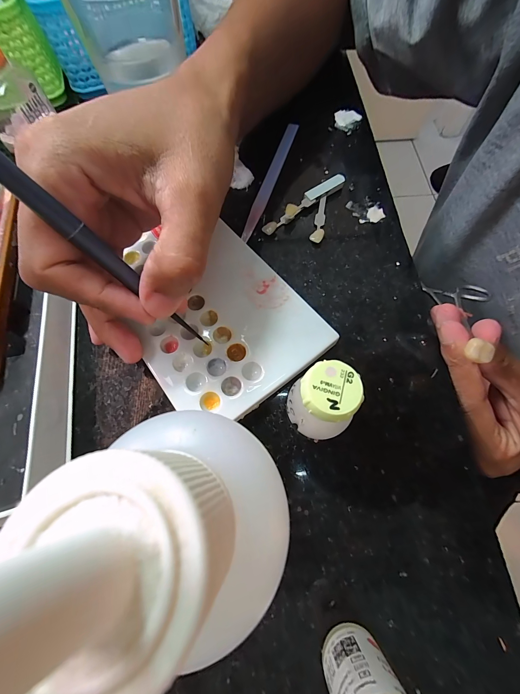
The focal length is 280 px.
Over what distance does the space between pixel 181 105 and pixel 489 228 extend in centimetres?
25.4

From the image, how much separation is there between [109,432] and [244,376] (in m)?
0.078

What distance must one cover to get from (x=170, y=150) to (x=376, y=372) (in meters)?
0.145

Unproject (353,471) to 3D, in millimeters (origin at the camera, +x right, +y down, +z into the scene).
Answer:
(47, 62, 138)

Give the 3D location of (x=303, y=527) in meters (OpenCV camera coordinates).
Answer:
(0.020, 0.083, 0.129)

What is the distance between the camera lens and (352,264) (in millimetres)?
187

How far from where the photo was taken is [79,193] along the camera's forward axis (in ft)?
0.339

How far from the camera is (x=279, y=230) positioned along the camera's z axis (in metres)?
0.201

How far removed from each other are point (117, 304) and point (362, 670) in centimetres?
15.3

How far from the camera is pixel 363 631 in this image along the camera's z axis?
0.359ft

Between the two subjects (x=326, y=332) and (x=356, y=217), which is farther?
(x=356, y=217)

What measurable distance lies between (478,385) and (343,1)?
29.6 cm

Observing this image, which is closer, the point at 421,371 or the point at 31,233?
the point at 31,233

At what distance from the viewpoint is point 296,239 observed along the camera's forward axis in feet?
0.649

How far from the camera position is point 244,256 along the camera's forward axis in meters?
0.178

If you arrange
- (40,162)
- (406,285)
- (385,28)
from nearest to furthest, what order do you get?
(40,162), (406,285), (385,28)

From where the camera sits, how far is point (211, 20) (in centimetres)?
28.3

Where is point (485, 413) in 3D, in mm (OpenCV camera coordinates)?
(122, 36, 150)

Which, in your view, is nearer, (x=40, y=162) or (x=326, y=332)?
(x=40, y=162)

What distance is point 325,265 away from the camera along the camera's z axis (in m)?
0.187

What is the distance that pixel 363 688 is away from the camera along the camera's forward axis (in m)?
0.082

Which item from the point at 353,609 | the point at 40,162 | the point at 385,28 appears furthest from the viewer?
the point at 385,28

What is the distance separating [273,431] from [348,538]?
5.7cm
